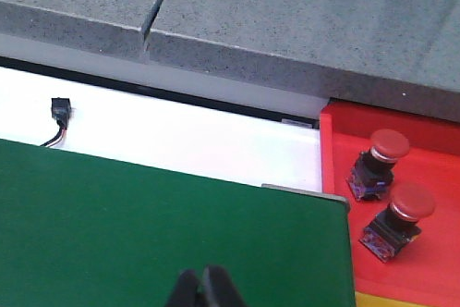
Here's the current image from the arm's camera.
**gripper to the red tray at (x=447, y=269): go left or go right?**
Right!

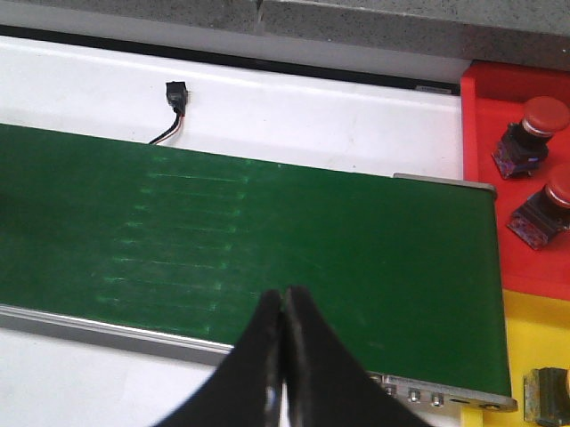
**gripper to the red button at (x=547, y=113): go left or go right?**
Right!

